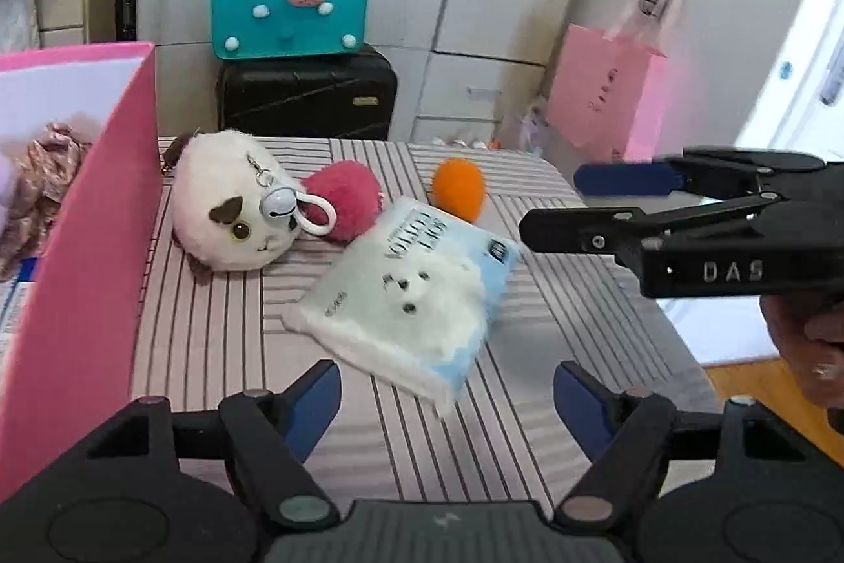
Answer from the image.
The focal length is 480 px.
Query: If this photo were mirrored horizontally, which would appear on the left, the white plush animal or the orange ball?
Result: the orange ball
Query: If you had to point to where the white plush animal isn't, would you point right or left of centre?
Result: right
